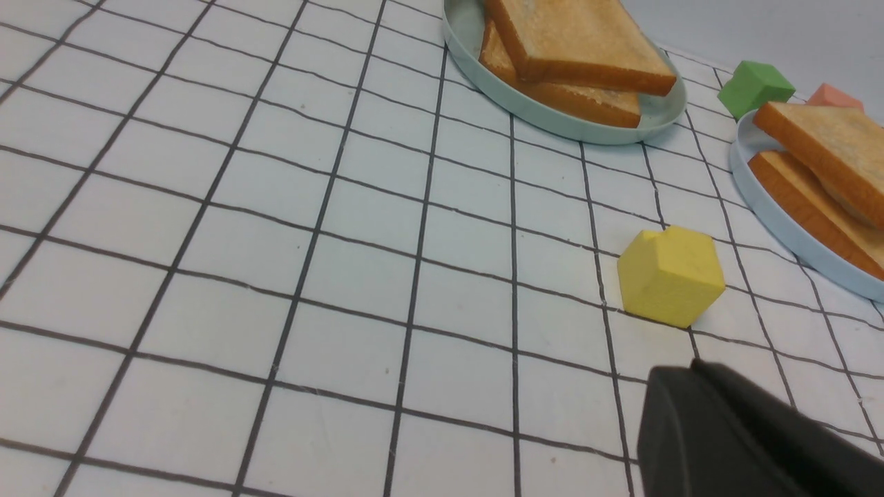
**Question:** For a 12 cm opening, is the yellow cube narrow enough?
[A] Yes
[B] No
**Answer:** [A] Yes

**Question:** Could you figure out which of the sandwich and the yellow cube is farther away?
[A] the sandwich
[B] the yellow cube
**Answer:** [A] the sandwich

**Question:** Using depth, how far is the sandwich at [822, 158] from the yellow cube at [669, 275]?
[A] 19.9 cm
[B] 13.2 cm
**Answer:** [A] 19.9 cm

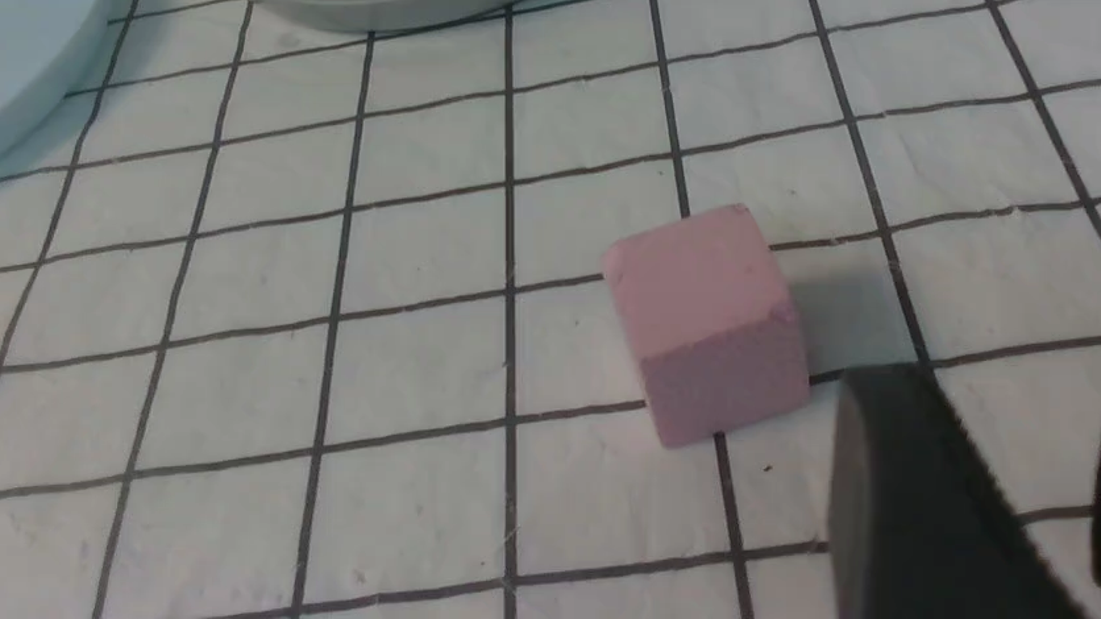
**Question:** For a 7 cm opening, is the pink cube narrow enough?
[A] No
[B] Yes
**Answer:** [B] Yes

